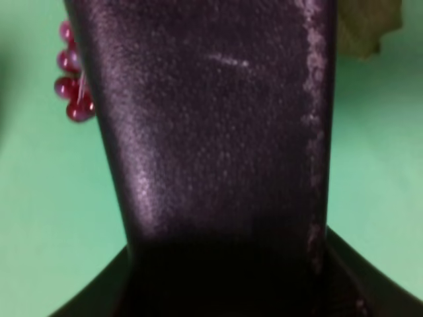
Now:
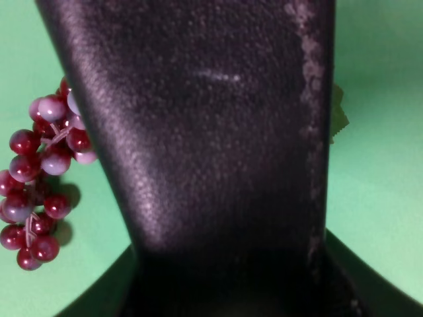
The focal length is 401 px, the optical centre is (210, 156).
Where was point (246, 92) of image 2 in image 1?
moved
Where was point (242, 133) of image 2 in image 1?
moved
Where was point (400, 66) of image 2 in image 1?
out of view
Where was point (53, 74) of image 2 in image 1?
out of view
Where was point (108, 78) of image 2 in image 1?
moved
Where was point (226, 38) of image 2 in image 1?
moved
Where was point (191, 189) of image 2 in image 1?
moved
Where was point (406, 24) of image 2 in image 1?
out of view
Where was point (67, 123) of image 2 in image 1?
out of view
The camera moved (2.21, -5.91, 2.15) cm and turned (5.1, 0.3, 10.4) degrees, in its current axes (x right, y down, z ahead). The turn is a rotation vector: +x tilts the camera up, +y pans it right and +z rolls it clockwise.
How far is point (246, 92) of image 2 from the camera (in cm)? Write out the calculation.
Match in image 1: it moved, so can't triangulate
Estimated depth ≈ 7.7 cm
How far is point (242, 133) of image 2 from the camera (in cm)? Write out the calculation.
Match in image 1: it moved, so can't triangulate
Estimated depth ≈ 8.0 cm
